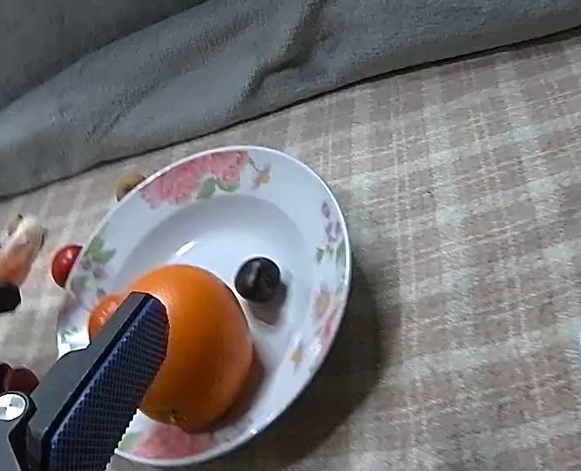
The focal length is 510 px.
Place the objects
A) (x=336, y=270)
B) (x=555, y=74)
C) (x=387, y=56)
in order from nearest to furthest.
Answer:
1. (x=336, y=270)
2. (x=555, y=74)
3. (x=387, y=56)

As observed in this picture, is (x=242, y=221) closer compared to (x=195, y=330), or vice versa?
(x=195, y=330)

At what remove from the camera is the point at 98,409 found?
0.288ft

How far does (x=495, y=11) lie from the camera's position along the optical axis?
268 millimetres

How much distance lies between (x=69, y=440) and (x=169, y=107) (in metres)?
0.318

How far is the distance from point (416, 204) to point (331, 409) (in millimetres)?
114

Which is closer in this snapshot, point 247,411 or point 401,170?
point 247,411

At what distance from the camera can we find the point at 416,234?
0.819 ft

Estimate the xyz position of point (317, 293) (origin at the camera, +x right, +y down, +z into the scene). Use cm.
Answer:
(1.2, 2.6, 22.9)

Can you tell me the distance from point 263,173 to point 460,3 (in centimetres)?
15.7

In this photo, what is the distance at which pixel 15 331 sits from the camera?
1.128 feet

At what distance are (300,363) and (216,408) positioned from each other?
1.58 inches

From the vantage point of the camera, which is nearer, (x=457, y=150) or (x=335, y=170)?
(x=457, y=150)

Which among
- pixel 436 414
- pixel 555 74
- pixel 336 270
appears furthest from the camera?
pixel 555 74

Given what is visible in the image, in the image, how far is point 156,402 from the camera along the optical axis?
0.630ft

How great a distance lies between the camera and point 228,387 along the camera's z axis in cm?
20.3

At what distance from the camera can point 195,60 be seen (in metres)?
0.346

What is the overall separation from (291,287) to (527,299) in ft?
0.370

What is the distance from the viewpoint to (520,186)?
0.237m

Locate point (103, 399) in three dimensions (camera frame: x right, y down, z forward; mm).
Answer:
(-36, 32, 90)

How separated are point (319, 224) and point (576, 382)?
137 mm

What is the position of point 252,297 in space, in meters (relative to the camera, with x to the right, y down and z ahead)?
(-0.019, 0.031, 0.250)

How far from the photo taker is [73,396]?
0.083 m
